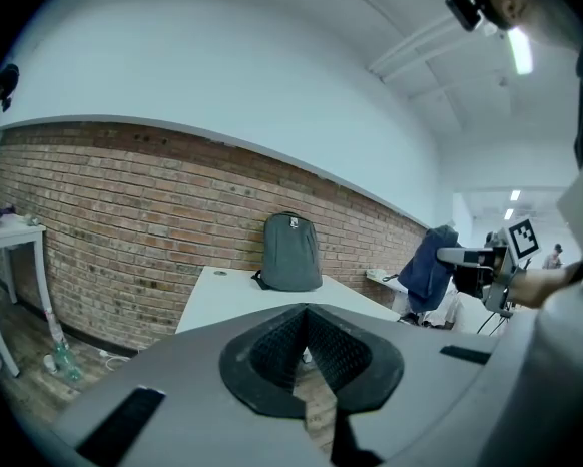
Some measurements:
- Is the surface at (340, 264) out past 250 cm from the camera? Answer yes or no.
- No
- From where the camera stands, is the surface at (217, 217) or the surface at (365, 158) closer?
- The surface at (217, 217)
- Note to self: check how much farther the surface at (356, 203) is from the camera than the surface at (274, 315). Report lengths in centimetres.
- 104.9 cm
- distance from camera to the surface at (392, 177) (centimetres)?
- 111.0 cm
